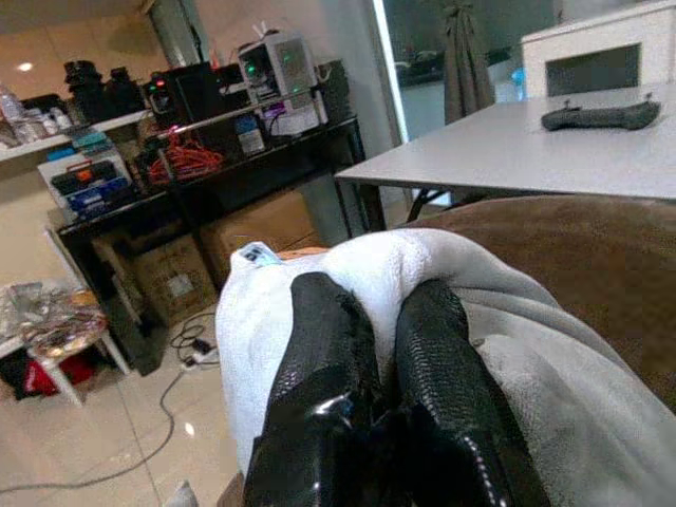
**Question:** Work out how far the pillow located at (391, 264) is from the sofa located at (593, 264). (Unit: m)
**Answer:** It comes to 0.471 m.

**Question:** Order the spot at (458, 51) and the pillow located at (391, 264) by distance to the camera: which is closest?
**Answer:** The pillow located at (391, 264) is closer.

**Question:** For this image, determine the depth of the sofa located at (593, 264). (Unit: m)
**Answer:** Maybe 0.468 m.

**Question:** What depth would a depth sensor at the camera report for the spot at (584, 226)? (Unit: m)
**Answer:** Depth: 0.500 m.

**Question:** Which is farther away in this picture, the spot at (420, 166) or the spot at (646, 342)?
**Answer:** The spot at (420, 166), it's more distant.

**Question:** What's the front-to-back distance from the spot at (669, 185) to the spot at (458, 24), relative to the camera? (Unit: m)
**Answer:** Depth difference is 1.100 m.

